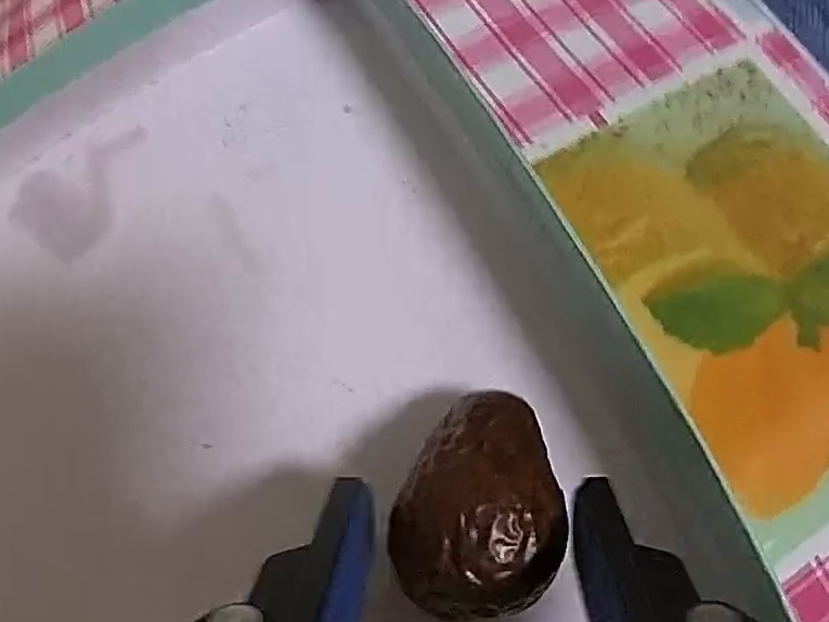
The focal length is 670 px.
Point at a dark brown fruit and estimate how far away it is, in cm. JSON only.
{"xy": [478, 509], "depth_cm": 10.9}
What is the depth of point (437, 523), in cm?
11.0
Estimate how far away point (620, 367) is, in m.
0.127
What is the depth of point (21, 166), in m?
0.174
